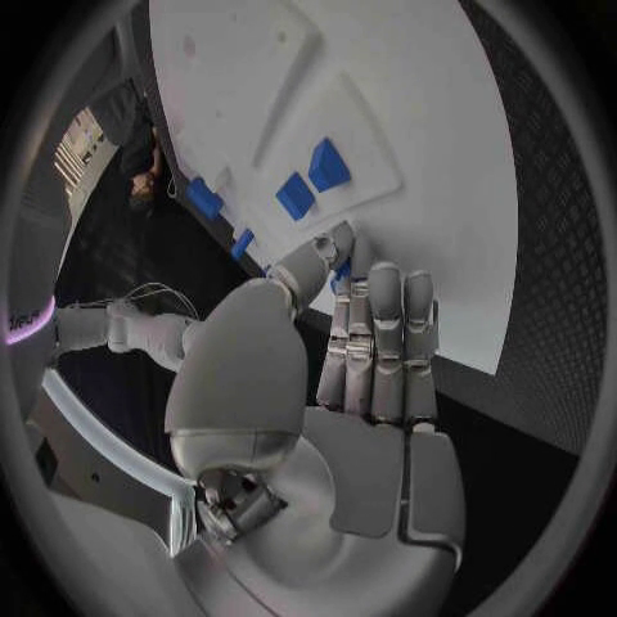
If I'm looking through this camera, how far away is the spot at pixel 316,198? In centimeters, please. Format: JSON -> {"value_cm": 11.2}
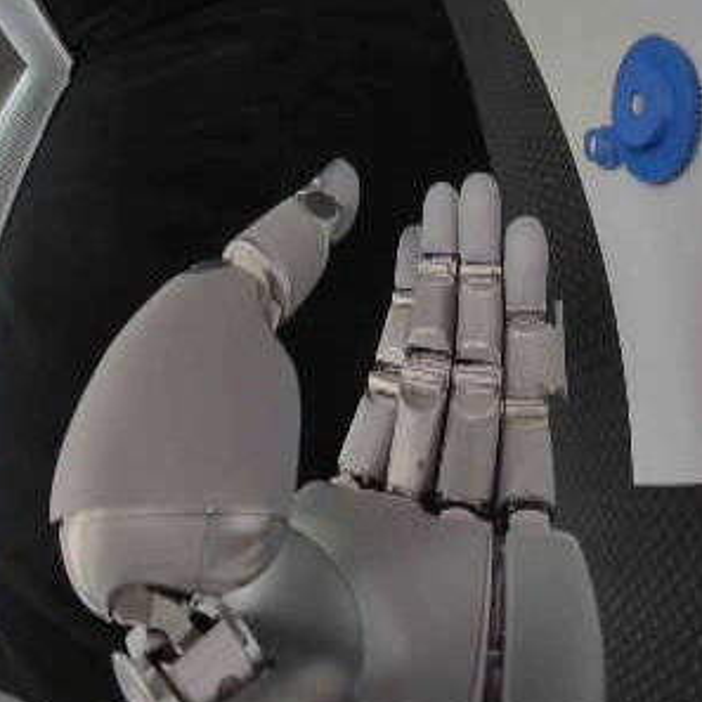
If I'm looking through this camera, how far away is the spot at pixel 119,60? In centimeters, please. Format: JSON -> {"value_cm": 88.9}
